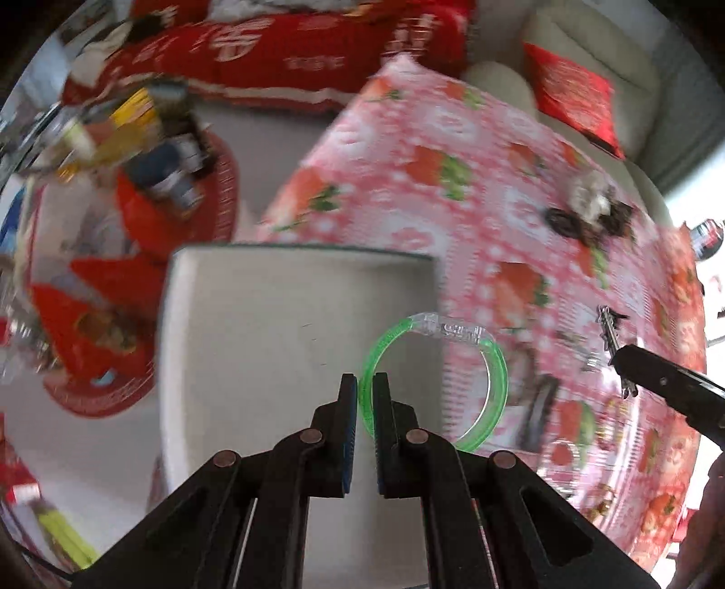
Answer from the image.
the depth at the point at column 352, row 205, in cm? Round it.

27 cm

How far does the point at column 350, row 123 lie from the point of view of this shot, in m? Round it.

0.29 m

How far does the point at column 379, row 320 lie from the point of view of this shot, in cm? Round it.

23 cm

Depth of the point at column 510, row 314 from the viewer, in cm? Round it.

26 cm

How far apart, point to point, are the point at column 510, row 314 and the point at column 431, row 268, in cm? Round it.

11 cm

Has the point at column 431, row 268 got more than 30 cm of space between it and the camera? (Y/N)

N

